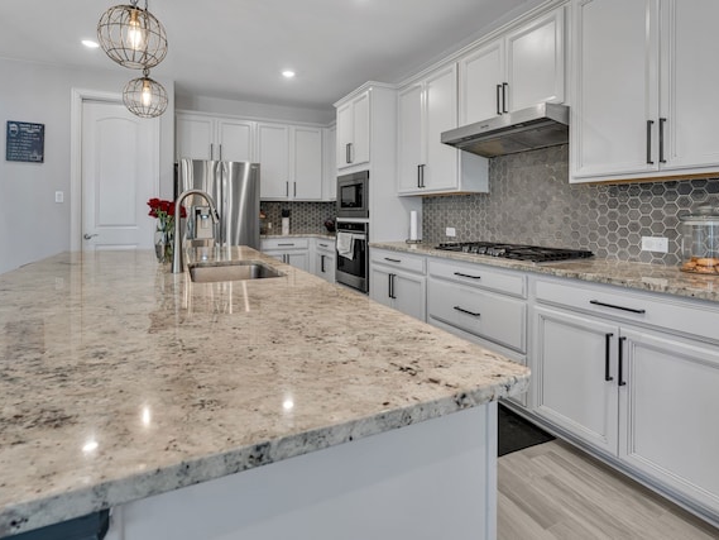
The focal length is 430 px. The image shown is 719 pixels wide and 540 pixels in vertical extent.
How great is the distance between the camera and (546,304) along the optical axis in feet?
7.08

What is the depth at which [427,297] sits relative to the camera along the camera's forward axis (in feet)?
10.2

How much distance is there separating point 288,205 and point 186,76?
1902 millimetres

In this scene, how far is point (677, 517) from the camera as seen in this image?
166cm

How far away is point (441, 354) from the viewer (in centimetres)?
76

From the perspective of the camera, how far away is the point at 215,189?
4497 mm

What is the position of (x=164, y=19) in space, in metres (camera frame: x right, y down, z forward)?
(-1.40, -1.80, 3.05)

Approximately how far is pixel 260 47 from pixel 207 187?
1.56 meters

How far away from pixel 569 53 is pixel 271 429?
259 centimetres

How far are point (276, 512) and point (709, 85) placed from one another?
7.24ft

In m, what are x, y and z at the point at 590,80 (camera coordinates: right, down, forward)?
(1.18, -0.97, 2.22)

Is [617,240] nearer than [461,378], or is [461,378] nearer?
[461,378]

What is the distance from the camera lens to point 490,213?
10.9ft

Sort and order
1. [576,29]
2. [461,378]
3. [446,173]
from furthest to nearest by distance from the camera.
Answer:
[446,173], [576,29], [461,378]

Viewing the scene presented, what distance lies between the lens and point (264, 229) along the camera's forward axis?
5393mm

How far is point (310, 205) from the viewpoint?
5696 millimetres

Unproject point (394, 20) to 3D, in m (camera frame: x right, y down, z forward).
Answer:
(0.25, -1.80, 3.10)

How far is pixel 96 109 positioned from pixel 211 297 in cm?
391

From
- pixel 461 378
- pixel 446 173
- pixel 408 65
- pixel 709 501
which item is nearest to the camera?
pixel 461 378

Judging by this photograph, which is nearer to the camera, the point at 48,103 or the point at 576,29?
the point at 576,29

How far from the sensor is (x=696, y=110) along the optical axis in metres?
1.81

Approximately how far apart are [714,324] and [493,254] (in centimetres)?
122
